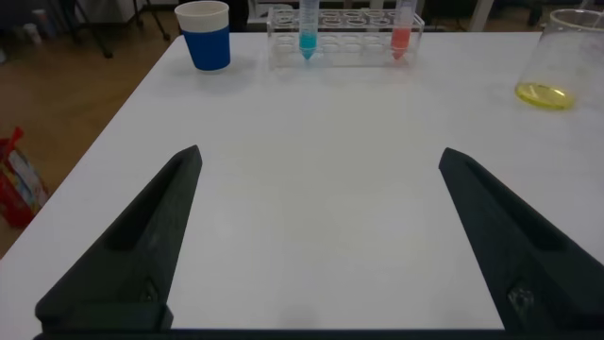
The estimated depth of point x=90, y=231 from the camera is 27.1cm.
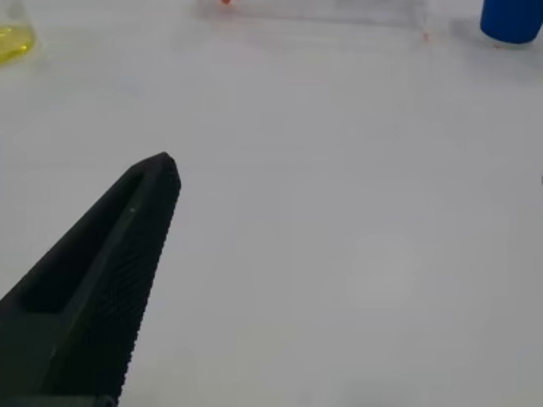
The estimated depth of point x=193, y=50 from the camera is 46.2cm.
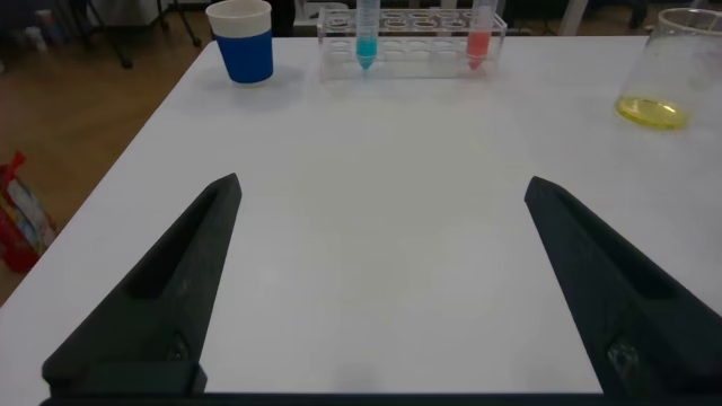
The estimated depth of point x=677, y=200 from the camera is 32.7cm.
